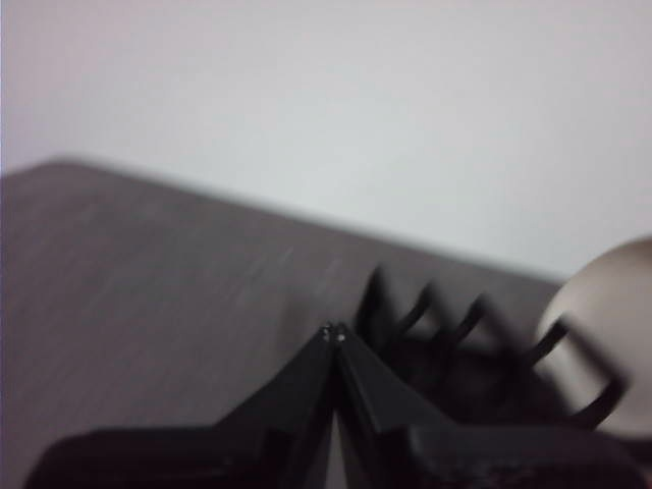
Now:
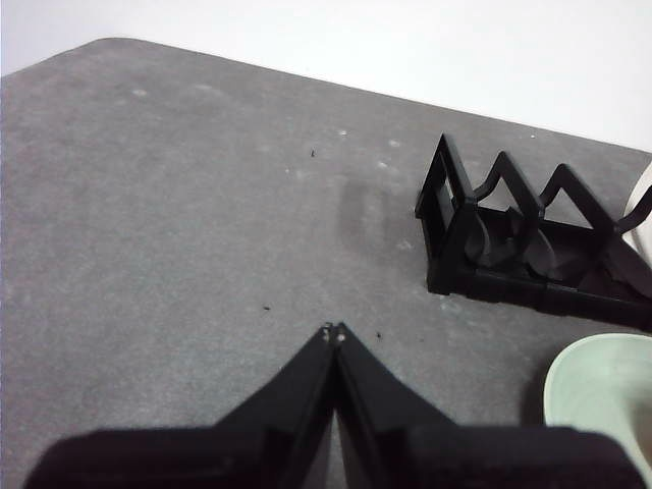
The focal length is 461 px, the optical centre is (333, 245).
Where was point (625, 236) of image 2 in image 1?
[535, 366]
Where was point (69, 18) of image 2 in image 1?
[24, 137]
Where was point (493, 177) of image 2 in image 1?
[419, 308]
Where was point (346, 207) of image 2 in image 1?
[287, 331]
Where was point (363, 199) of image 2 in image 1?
[302, 322]
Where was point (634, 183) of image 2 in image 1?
[543, 313]
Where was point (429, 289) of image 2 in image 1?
hidden
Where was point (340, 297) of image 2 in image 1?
hidden
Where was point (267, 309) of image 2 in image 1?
hidden
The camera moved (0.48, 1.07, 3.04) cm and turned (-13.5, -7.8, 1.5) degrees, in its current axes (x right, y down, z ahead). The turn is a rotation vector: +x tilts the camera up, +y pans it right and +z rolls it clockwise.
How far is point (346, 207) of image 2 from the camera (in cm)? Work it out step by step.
In image 1: (287, 331)
Lens distortion: small
With the camera's turn undone = (287, 331) rotated by (13.5, 7.8, -1.5) degrees = (351, 221)
Disparity in y = 221 - 207 = 14 px
Pixels from centre = 221 - 245 = -24 px
Depth = (focal length * move down - pixels from centre * move ahead) / disparity = (461 * 1.07 - (-24) * 3.04) / 14 = (493.27 - (-72.96)) / 14 = 566.23 / 14 = 40.4 cm
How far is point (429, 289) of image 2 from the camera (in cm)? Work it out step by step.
In image 1: hidden, so can't triangulate
Depth: about 33.7 cm
